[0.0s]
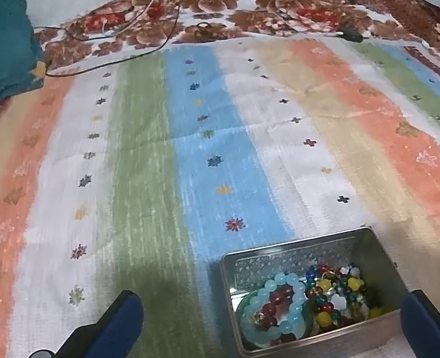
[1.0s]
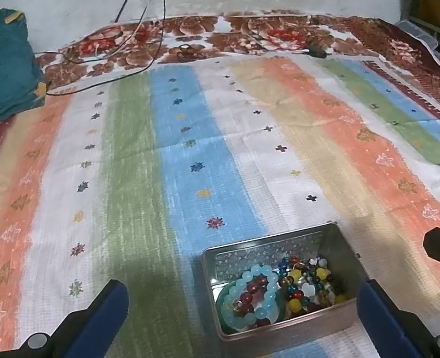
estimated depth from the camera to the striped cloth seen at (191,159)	464 mm
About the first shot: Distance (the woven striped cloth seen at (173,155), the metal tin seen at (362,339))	351 mm
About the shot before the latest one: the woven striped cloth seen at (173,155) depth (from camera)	465 mm
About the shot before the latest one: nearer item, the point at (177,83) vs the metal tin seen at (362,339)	The metal tin seen at (362,339)
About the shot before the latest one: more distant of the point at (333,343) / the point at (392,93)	The point at (392,93)
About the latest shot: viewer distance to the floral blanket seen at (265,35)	928 mm
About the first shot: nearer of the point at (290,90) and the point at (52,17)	The point at (290,90)
